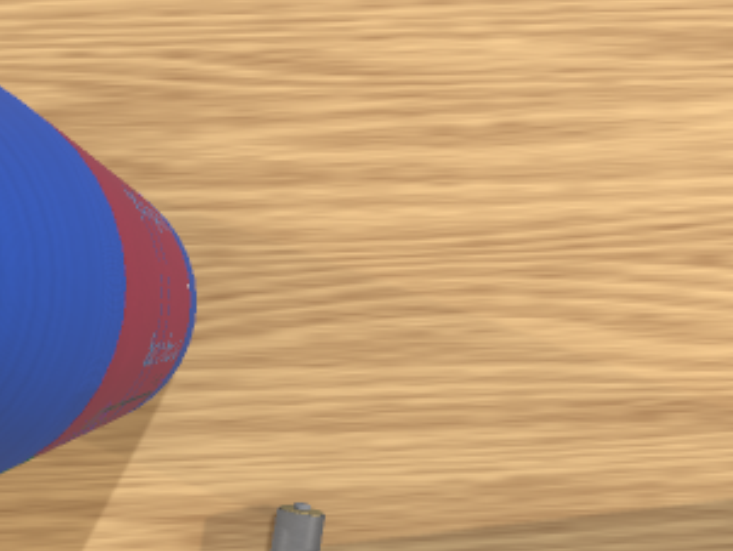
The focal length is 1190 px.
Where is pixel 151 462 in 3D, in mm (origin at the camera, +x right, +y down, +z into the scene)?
(-47, 41, 259)

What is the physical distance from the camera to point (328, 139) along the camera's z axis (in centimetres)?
26.4

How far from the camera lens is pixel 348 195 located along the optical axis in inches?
10.38

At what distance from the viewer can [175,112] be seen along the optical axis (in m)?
0.263

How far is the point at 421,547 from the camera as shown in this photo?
0.856ft

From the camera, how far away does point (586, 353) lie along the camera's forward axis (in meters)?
0.265

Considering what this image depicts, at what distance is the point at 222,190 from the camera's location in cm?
26.2

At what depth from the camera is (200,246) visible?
0.262m

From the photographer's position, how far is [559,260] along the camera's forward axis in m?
0.265

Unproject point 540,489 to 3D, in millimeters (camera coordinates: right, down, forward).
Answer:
(38, 47, 263)

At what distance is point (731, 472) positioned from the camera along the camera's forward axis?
0.265 metres
